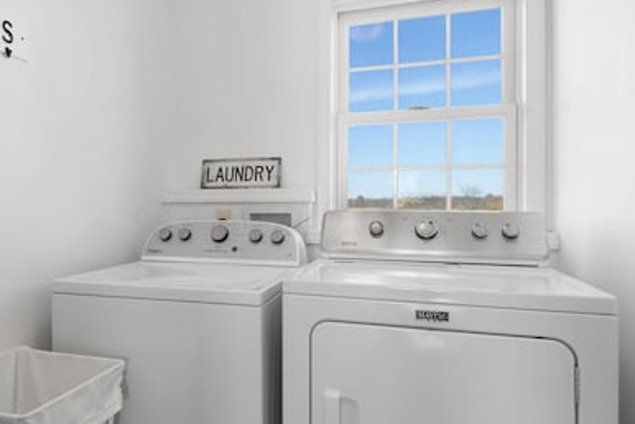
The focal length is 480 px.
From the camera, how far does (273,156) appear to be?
2309 millimetres

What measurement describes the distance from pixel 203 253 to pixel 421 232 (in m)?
0.86

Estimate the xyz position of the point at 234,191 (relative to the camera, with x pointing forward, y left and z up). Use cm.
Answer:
(226, 40, 10)

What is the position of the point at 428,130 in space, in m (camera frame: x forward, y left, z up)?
(2.34, -0.49, 0.38)

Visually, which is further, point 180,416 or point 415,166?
point 415,166

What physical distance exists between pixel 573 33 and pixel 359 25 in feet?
2.94

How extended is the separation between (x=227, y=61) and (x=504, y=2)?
4.13 ft

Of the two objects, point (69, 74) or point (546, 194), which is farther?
point (546, 194)

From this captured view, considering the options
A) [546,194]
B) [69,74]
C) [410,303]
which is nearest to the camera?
[410,303]

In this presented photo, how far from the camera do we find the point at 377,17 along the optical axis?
2355mm

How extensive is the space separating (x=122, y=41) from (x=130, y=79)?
0.53 ft

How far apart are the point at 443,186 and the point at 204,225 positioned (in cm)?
109

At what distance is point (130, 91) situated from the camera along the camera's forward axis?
2.05m

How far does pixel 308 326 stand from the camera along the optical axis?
4.39 ft

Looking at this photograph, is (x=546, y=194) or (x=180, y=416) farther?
(x=546, y=194)

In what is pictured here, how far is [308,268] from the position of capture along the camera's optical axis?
1.64 meters

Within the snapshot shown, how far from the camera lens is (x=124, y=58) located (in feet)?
6.55

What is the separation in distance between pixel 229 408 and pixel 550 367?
31.7 inches

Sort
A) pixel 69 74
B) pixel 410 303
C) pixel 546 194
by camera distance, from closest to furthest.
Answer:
pixel 410 303 < pixel 69 74 < pixel 546 194

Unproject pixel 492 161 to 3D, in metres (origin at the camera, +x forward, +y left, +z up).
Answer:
(2.27, -0.74, 0.22)

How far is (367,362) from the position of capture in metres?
1.30

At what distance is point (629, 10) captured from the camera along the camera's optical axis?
144 cm

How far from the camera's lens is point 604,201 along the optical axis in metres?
1.61
